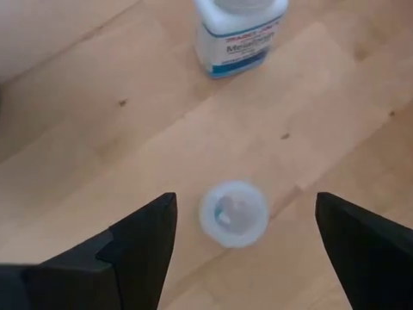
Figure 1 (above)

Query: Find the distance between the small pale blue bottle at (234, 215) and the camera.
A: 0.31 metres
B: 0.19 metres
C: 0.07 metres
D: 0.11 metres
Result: B
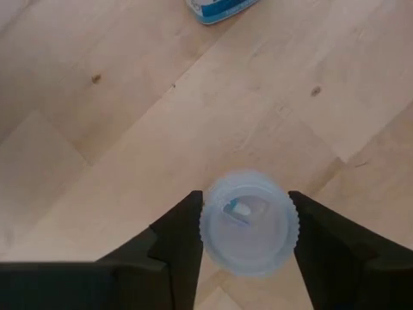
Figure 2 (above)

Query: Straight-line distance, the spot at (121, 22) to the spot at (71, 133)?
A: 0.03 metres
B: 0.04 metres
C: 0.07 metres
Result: C
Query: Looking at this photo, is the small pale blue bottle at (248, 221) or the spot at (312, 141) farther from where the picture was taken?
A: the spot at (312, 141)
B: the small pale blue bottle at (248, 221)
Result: A
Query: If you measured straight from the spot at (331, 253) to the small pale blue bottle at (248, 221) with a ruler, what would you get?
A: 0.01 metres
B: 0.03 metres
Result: B
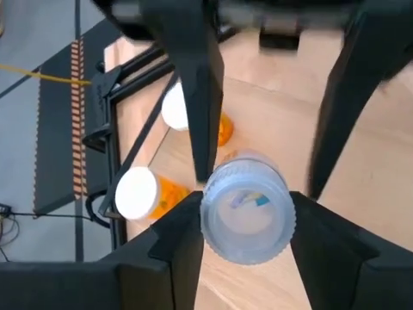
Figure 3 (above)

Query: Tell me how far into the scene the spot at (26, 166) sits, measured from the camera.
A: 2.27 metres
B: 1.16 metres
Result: A
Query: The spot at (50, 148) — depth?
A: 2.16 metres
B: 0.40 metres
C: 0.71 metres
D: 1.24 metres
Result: A
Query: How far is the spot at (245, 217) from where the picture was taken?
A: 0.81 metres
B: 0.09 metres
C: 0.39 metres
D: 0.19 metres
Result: B
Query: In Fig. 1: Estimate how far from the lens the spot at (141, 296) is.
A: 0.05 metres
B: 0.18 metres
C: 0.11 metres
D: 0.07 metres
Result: D
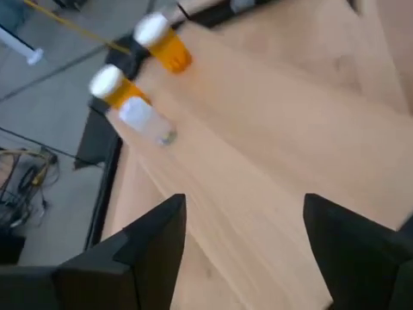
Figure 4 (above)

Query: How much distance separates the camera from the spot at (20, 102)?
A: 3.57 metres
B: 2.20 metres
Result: A
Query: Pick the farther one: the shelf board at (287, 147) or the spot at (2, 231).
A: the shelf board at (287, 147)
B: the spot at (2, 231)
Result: B
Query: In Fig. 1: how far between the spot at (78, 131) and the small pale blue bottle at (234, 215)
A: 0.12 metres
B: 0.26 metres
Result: A
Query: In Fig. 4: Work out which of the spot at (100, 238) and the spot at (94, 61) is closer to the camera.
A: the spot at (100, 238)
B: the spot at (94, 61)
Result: A
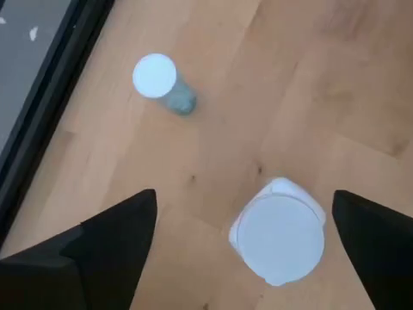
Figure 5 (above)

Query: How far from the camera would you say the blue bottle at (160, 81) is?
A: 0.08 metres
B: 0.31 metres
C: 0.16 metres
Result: C
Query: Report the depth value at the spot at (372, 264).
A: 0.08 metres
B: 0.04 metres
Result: A
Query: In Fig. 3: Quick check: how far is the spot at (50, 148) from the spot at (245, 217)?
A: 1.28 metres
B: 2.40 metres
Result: B
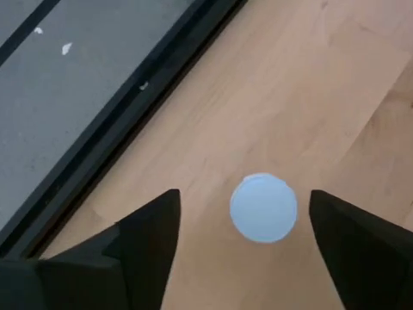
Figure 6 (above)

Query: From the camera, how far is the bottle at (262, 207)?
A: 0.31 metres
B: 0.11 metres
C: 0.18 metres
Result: B
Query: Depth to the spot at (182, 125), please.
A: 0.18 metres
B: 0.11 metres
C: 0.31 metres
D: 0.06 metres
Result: A
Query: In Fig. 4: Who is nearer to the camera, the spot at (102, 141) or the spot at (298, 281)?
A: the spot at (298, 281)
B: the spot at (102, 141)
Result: A
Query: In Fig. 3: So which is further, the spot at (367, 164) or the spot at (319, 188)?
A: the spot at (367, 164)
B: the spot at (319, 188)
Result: A
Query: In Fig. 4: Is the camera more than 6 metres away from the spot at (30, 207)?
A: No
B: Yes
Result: A
